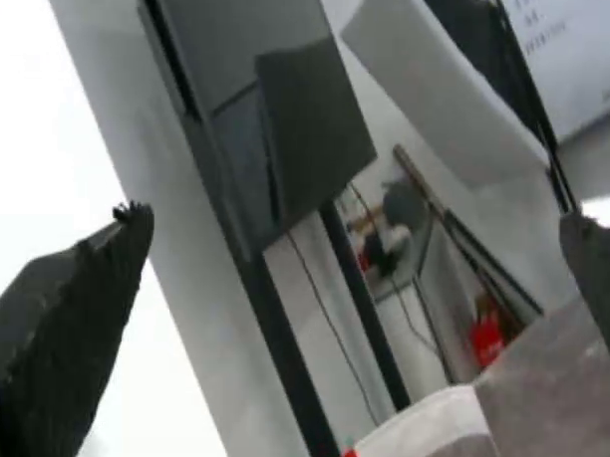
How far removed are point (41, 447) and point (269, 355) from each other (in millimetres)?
972

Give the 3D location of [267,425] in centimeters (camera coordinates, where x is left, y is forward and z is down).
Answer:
(7.3, 96.9, 29.4)

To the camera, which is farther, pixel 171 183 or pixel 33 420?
pixel 171 183

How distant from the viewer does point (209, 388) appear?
34.11 inches

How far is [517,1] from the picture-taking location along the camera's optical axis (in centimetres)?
238.8

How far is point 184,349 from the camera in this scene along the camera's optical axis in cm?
84.3

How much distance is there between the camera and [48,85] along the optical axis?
2.772ft

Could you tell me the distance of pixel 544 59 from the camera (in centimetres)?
244.9

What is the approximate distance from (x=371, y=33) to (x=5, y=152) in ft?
3.750

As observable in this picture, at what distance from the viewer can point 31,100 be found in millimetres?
862

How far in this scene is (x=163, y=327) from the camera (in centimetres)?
84.3

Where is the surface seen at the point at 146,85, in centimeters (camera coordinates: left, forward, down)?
(30.9, 95.1, -20.9)

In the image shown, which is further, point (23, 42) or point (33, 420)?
point (23, 42)

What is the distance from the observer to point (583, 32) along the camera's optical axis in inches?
93.06

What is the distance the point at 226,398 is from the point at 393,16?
3.419 ft

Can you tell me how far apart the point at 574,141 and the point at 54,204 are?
8.460ft

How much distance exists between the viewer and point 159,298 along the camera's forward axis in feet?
2.747

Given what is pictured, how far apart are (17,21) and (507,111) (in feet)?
4.486

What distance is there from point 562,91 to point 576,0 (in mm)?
337

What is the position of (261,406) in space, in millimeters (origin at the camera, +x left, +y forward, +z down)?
(85, 971, 267)
